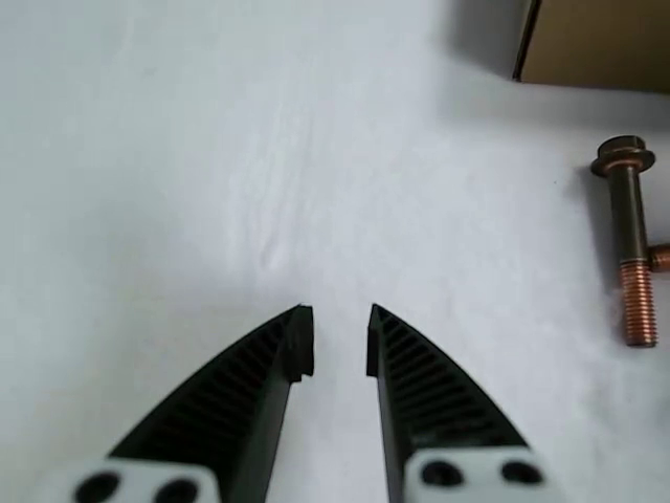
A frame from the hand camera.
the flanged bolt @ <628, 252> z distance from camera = 17.0 centimetres
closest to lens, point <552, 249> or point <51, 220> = Point <552, 249>
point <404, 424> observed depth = 8.8 centimetres
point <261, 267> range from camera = 20.0 centimetres
